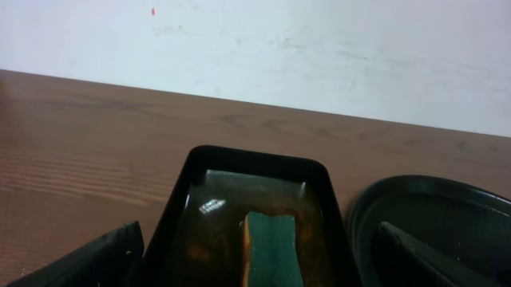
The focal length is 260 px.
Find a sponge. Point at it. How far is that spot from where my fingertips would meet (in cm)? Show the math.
Where the fingertips would meet: pixel (255, 235), depth ≈ 9.5 cm
Sponge: pixel (271, 251), depth ≈ 24.2 cm
Ahead = object depth - fingertip depth = 24.2 - 9.5 = 14.7 cm
Right of the fingertips ≈ 1.4 cm
Down from the fingertips ≈ 6.7 cm
Distance = √(ahead² + right² + down²) = √(14.7² + 1.4² + 6.7²) = 16.2 cm
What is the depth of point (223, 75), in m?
0.579
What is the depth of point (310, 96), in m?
0.611
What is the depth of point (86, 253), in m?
0.068
